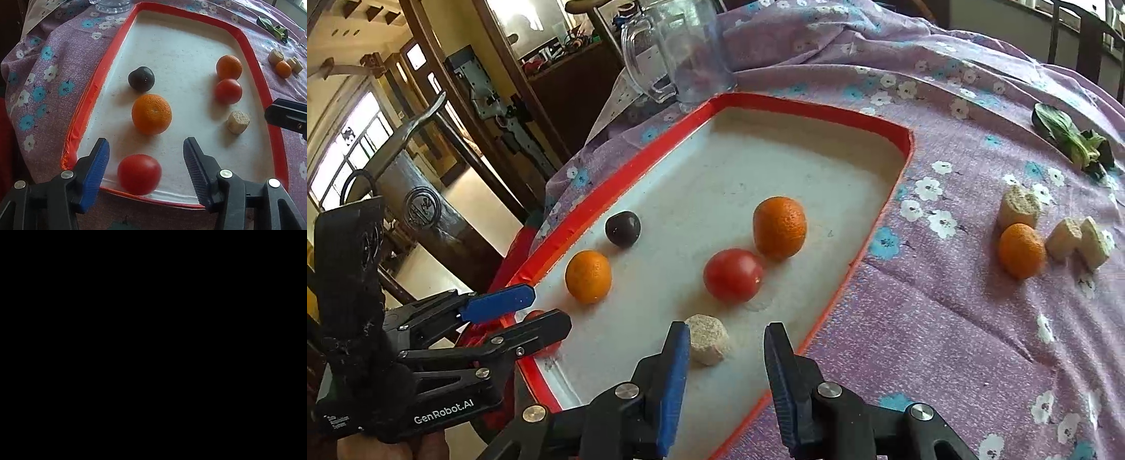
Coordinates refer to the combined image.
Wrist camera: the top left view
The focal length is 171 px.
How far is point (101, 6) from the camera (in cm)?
30.0
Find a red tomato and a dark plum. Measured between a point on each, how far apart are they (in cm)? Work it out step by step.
Red tomato: at (139, 174), depth ≈ 10.9 cm
Dark plum: at (141, 79), depth ≈ 17.5 cm
Gap across the image ≈ 7.2 cm
Depth gap = 17.5 - 10.9 = 6.6 cm
Distance = sqrt(gap across the image^2 + depth gap^2) = sqrt(7.2^2 + 6.6^2) = 9.8 cm
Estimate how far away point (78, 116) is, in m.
0.13
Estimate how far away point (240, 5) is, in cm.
44.2
